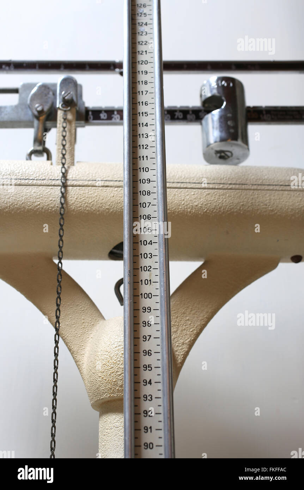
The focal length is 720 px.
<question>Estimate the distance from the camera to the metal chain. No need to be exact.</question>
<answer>About 23 inches</answer>
